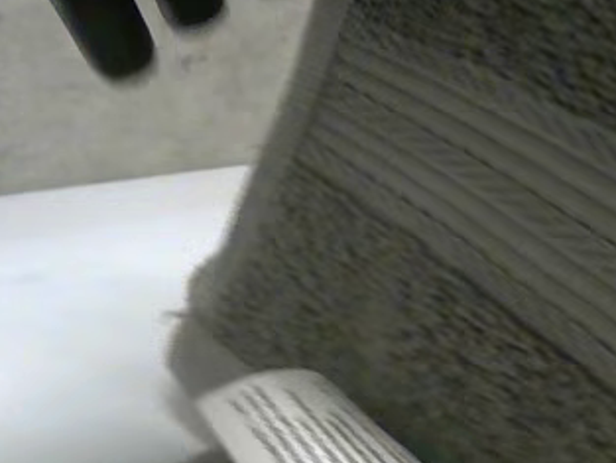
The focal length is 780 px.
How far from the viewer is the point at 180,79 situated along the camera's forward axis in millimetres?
749

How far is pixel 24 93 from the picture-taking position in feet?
2.131

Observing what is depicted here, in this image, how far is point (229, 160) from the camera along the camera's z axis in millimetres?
804

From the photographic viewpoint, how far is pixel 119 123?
2.337 feet

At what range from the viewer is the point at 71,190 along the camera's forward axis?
26.78 inches
